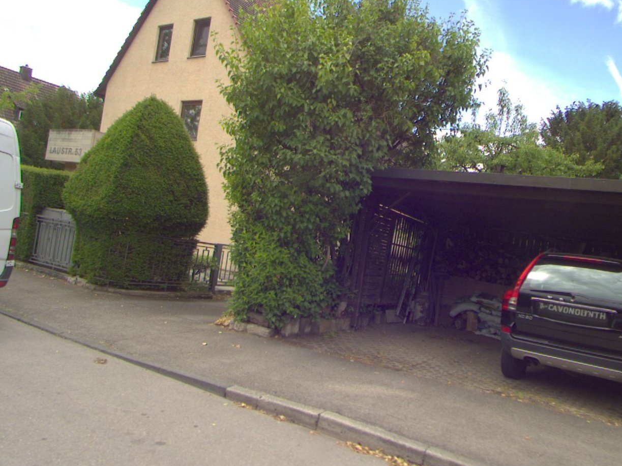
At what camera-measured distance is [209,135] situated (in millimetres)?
17364

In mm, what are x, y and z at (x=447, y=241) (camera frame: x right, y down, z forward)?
(3284, 196, 11763)

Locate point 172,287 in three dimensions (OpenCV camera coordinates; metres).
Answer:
(-2.95, 1.14, 11.15)

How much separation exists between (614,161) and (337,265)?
1861 centimetres

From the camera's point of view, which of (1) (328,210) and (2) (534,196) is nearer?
(2) (534,196)

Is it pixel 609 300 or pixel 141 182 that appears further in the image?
pixel 141 182

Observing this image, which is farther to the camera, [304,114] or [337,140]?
[337,140]

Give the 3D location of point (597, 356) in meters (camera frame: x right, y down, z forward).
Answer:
(3.17, 1.32, 5.24)

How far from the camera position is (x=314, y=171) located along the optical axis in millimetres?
7554

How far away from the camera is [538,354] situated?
561 cm

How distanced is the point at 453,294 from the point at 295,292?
502 centimetres

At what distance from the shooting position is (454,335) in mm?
9714

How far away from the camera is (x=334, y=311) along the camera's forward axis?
8457mm

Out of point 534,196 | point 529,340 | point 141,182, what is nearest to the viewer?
point 529,340

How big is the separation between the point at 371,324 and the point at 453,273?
2.80 m

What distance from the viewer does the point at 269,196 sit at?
7.19m

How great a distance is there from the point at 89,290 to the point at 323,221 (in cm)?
496

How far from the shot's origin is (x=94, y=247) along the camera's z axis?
10.1m

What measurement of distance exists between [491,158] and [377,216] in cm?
387

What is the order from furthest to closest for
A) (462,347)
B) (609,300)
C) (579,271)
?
(462,347), (579,271), (609,300)

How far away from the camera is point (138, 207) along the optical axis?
975cm

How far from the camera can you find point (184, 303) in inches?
408

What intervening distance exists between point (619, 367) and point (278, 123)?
5.41m
